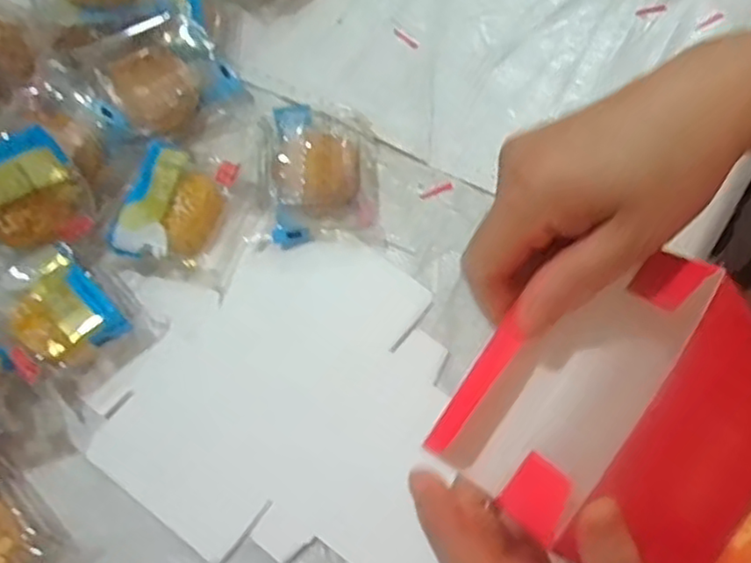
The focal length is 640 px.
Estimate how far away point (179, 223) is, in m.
0.467
